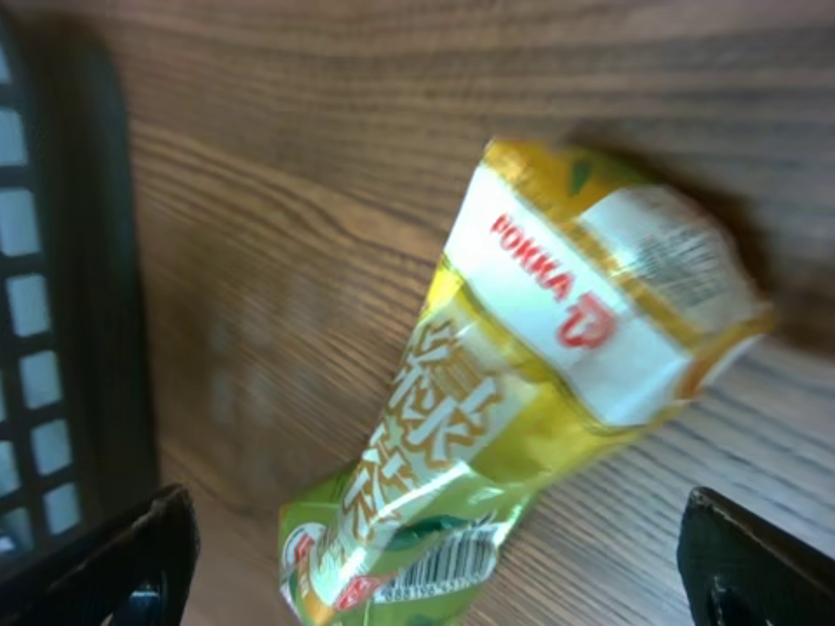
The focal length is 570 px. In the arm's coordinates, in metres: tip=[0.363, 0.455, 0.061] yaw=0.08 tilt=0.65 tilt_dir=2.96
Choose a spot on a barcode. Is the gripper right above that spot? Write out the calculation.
Barcode: at (453, 566)
Spot straight below the gripper: (469, 488)
Error right in the picture ≈ -0.023 m
Error up in the picture ≈ -0.047 m
Picture right, in the arm's axes = (cos(yaw), sin(yaw)) = (cos(0.08), sin(0.08)) = (0.997, 0.080)
Picture up, in the arm's axes = (-sin(yaw), cos(yaw)) = (-0.080, 0.997)
Move = error right × picture right + error up × picture up = -0.023 × (0.997, 0.080) + (-0.047) × (-0.080, 0.997) = (-0.019, -0.049) m
Target = tip + move = (0.363, 0.455) + (-0.019, -0.049) = (0.344, 0.406) m
Distance to move = √((-0.019)² + (-0.049)²) = 0.053 m
Lined up (within 0.02 m)? 0.053 ≥ 0.02, so no
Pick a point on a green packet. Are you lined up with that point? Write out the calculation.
Green packet: at (427, 597)
Spot straight below the gripper: (469, 488)
Error right in the picture ≈ -0.025 m
Error up in the picture ≈ -0.053 m
Picture right, in the arm's axes = (cos(yaw), sin(yaw)) = (cos(0.08), sin(0.08)) = (0.997, 0.080)
Picture up, in the arm's axes = (-sin(yaw), cos(yaw)) = (-0.080, 0.997)
Move = error right × picture right + error up × picture up = -0.025 × (0.997, 0.080) + (-0.053) × (-0.080, 0.997) = (-0.021, -0.055) m
Target = tip + move = (0.363, 0.455) + (-0.021, -0.055) = (0.342, 0.400) m
Distance to move = √((-0.021)² + (-0.055)²) = 0.059 m
Lined up (within 0.02 m)? 0.059 ≥ 0.02, so no
